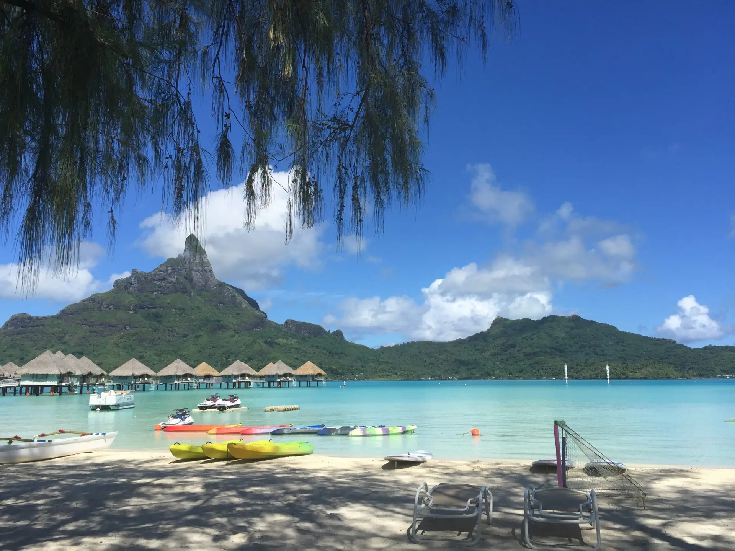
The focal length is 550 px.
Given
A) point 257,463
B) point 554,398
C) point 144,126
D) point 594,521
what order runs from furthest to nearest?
point 554,398, point 257,463, point 594,521, point 144,126

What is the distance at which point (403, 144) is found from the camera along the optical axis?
3.57 metres

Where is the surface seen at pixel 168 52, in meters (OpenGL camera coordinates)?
(-1.22, 1.36, -3.37)

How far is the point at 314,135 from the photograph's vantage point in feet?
12.1

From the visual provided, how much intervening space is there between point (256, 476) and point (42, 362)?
44.4 m

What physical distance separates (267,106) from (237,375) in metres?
59.4

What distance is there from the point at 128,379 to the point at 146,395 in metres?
24.1

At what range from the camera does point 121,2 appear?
10.5ft

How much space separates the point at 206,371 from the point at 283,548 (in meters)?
54.6

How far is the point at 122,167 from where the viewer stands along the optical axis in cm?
339

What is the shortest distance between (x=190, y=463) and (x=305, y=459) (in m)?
1.88

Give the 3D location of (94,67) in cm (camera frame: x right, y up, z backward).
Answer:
(-138, 105, -278)

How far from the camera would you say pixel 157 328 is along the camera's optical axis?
261 ft

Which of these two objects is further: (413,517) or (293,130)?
(413,517)

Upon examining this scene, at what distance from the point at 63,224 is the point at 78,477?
573 centimetres

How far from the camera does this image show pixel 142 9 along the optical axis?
3350 mm

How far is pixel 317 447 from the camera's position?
43.5ft

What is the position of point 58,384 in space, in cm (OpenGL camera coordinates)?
(-2709, -956, -4838)

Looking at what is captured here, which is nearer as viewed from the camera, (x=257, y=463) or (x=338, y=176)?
(x=338, y=176)

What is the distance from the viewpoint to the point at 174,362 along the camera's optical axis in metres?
54.8

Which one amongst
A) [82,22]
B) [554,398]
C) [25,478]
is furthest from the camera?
[554,398]

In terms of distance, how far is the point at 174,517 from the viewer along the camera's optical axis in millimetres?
4766
